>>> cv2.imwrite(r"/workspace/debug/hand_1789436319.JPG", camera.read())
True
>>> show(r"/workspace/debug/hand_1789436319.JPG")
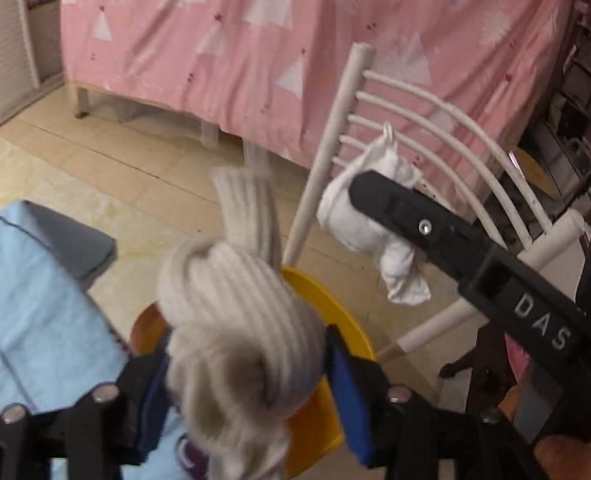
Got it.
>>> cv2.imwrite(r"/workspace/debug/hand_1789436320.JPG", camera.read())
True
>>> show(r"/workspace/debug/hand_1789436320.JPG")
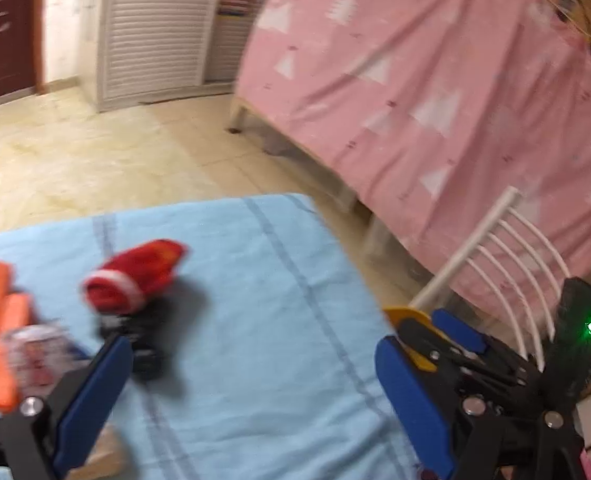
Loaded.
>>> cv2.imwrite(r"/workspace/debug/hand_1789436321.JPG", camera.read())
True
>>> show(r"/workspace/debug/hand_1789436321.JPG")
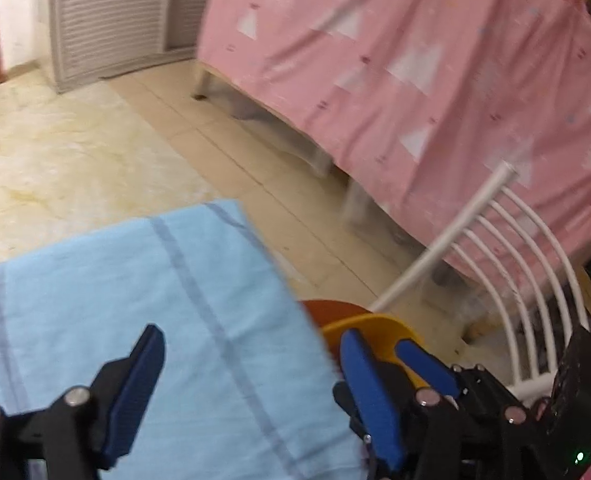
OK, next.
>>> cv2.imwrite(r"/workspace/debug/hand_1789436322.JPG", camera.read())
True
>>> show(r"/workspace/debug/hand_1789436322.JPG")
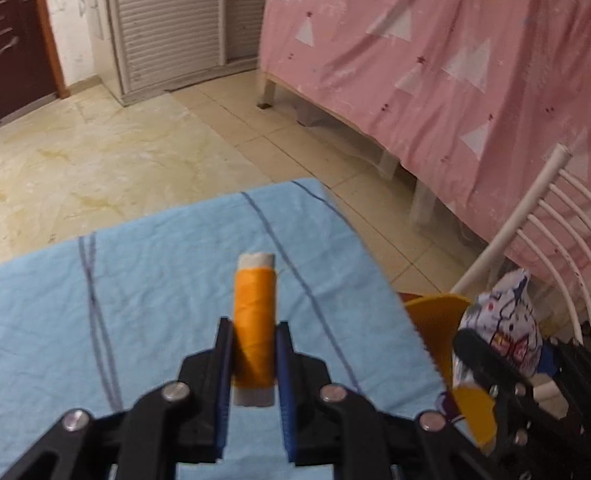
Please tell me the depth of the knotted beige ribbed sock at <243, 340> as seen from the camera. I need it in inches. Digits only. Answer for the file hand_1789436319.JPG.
3.8

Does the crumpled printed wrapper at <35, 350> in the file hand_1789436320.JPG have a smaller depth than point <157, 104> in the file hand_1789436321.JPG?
yes

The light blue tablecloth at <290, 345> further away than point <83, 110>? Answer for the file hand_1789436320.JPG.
no

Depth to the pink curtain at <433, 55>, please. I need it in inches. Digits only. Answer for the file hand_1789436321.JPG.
39.0

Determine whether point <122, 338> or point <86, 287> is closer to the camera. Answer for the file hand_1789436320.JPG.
point <122, 338>

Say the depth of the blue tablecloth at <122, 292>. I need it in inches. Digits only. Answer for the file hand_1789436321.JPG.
8.9

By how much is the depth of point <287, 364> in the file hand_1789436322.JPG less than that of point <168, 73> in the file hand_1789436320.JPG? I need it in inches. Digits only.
71.3

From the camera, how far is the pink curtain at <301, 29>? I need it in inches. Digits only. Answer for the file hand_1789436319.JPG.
37.1

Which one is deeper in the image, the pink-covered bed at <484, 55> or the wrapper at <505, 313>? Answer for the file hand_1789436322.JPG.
pink-covered bed

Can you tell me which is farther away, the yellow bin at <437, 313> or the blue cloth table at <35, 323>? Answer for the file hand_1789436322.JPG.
yellow bin

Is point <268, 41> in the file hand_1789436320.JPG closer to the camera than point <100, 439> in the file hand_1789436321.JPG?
no

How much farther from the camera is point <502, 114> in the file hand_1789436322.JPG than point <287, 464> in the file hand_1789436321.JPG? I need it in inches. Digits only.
29.7

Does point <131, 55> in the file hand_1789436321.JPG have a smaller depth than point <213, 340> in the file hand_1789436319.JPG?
no

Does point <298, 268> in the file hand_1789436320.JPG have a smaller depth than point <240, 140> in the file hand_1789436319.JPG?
yes

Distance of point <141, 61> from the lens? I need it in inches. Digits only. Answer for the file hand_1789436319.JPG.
44.6

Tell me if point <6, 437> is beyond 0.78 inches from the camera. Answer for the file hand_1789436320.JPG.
yes

